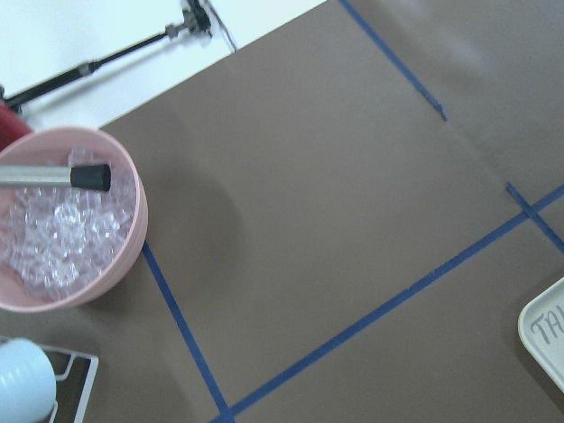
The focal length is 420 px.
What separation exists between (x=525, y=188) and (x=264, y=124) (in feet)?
1.10

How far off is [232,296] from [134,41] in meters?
0.45

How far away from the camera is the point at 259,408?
17.29 inches

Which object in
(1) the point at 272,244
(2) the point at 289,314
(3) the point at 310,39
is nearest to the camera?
(2) the point at 289,314

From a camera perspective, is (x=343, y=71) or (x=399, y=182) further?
(x=343, y=71)

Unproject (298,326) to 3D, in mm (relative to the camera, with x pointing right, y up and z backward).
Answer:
(18, -129, -468)

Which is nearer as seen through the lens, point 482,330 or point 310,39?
point 482,330

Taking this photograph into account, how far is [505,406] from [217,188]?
1.317ft

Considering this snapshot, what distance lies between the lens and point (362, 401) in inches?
16.96

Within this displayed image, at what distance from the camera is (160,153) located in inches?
22.66

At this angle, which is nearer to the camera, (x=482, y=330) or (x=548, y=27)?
(x=482, y=330)

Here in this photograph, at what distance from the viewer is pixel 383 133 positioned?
1.802 feet

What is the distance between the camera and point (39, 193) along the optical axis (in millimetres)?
496

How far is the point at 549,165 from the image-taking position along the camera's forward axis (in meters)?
0.51

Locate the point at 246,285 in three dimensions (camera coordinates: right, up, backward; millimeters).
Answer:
(-41, -87, -492)

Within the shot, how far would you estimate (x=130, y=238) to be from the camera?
43.6 centimetres

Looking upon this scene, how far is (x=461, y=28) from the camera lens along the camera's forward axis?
602 millimetres

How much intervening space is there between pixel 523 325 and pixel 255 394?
0.29m

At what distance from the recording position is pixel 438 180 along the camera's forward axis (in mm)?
516

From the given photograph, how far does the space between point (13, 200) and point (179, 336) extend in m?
0.25

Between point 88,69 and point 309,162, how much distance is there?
0.37m

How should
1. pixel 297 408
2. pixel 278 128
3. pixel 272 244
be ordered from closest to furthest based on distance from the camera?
pixel 297 408
pixel 272 244
pixel 278 128

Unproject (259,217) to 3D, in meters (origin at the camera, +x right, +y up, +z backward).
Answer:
(-0.028, -0.008, -0.523)
